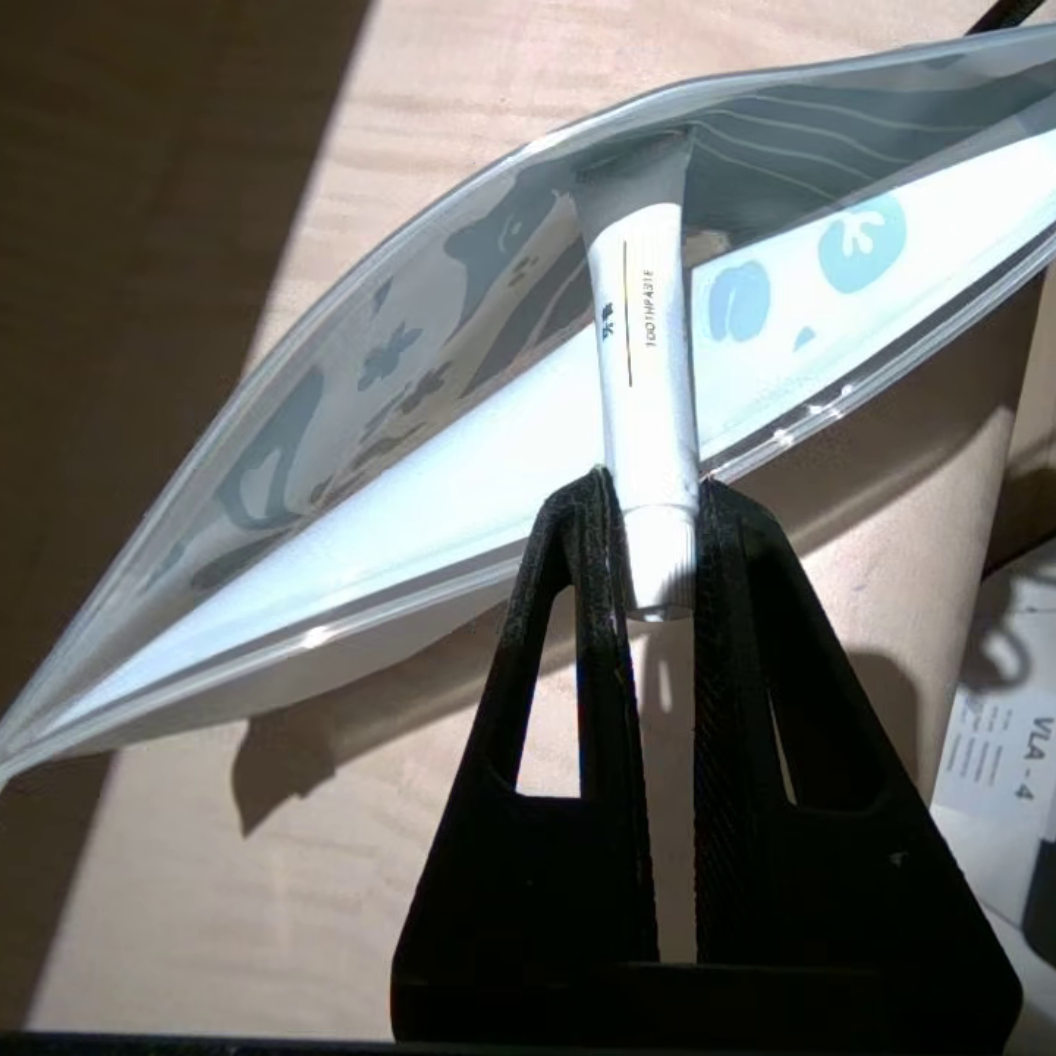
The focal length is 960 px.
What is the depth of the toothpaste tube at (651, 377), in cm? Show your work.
Physical size ≈ 1.2 cm
Endpoints: (599, 380), (692, 376)
Apparent size = √((692 − 599)² + (380 − 376)²) = 93 px
Distance = focal length × physical size / apparent size = 960 × 1.2 / 93 = 12.4 cm
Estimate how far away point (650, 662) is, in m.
0.244
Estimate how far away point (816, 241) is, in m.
0.137
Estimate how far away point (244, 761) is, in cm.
26.2
